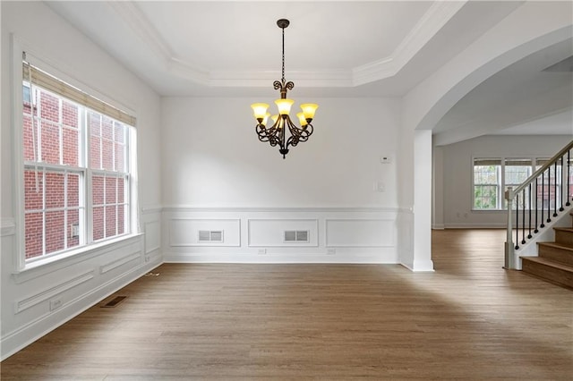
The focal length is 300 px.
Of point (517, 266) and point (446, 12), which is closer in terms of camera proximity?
point (446, 12)

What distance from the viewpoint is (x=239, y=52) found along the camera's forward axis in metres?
3.78

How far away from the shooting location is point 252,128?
4.96 metres

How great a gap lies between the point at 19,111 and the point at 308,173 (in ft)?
11.9

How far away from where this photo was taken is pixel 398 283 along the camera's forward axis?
3865mm

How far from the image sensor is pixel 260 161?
4.99 metres

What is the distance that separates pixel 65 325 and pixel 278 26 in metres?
3.44

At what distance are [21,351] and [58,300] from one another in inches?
19.4

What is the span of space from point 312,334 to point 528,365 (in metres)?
1.51

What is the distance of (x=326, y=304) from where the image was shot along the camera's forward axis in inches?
124

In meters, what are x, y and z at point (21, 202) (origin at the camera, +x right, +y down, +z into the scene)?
(-1.98, 0.09, 2.27)

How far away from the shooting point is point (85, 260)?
3023 millimetres

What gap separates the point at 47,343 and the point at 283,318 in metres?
1.88

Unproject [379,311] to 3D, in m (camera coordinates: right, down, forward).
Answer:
(0.91, 1.19, 2.98)

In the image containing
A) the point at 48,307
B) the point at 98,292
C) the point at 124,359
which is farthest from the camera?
the point at 98,292

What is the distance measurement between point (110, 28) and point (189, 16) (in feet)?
2.44

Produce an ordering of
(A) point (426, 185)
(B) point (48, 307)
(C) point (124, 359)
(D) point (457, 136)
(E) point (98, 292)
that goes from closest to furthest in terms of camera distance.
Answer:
1. (C) point (124, 359)
2. (B) point (48, 307)
3. (E) point (98, 292)
4. (A) point (426, 185)
5. (D) point (457, 136)

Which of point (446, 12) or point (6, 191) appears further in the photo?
point (446, 12)

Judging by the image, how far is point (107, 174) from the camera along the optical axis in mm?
3570

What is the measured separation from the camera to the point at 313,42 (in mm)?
3508

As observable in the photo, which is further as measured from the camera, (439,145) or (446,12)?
(439,145)

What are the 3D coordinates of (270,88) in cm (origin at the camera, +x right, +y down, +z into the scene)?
(-24, -152, 455)

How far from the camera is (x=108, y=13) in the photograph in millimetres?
2658
